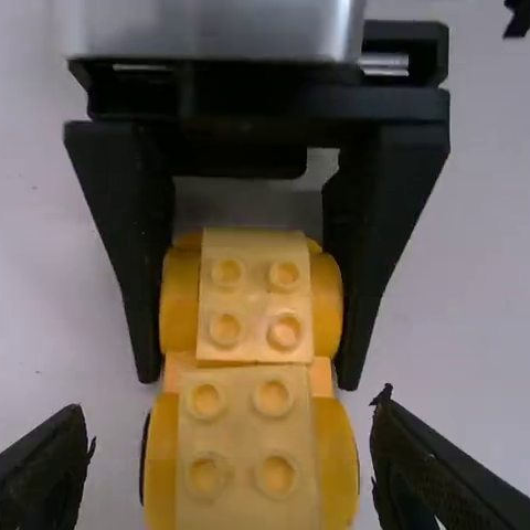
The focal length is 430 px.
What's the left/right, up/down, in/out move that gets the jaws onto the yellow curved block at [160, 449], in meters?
Left 0.018 metres, down 0.018 metres, forward 0.009 metres.

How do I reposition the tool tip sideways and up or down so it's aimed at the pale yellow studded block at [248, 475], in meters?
Right 0.004 metres, down 0.016 metres.

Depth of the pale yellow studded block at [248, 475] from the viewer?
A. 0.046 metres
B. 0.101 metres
B. 0.101 metres

